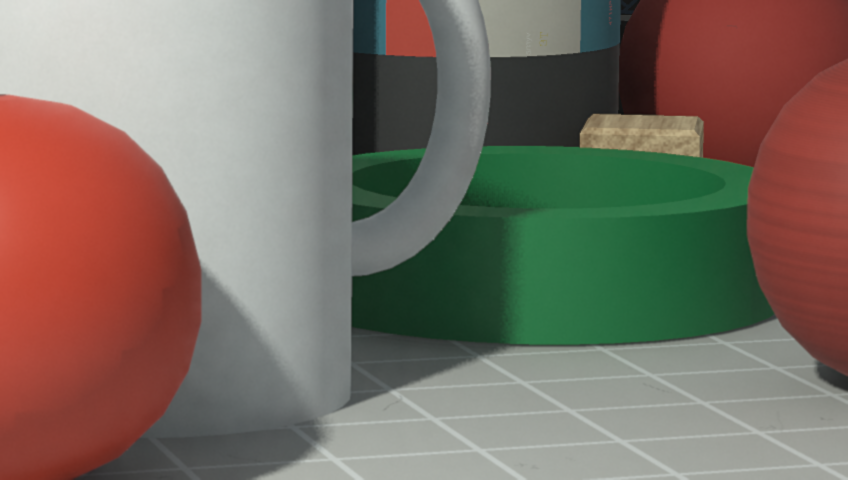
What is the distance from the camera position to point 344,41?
0.58 metres

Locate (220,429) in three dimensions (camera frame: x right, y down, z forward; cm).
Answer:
(-3.4, 3.1, 56.4)

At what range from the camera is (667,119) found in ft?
2.51

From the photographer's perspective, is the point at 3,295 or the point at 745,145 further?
the point at 745,145

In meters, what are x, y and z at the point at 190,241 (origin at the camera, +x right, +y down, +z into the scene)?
(-0.036, 0.000, 0.520)

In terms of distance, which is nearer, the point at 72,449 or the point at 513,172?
the point at 72,449

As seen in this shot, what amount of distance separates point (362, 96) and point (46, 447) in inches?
10.84

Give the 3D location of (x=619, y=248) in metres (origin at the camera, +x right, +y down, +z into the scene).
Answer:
(0.037, 0.002, 0.640)

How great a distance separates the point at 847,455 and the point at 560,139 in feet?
0.75

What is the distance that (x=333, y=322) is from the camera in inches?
22.85

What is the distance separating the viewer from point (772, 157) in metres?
0.59

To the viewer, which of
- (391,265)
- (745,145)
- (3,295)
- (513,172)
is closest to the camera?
(3,295)

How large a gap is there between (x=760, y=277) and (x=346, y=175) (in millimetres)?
76

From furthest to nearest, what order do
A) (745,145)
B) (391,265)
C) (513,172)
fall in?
1. (745,145)
2. (513,172)
3. (391,265)

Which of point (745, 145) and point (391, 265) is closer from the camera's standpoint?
point (391, 265)

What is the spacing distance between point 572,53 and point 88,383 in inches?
11.39

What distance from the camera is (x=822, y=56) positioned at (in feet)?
2.65

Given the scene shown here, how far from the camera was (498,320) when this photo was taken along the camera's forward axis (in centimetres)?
64.1

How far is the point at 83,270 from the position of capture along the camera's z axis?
0.50 m

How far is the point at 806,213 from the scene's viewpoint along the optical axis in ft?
1.90

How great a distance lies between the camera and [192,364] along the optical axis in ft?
1.84

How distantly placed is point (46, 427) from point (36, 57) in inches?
3.11

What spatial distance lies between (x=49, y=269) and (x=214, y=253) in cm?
6.8
